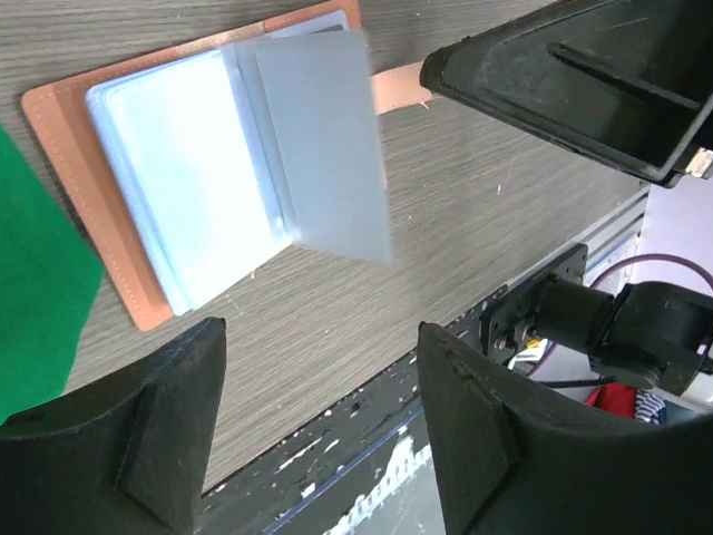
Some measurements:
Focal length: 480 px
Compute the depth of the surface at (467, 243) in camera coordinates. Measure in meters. about 0.385m
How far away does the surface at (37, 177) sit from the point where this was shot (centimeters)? about 16.2cm
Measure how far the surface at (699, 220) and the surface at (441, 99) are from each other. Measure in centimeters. about 52.6cm
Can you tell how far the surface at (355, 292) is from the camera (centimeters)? about 30.5cm
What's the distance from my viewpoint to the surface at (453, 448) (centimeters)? about 10.6cm
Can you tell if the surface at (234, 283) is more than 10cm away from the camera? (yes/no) yes
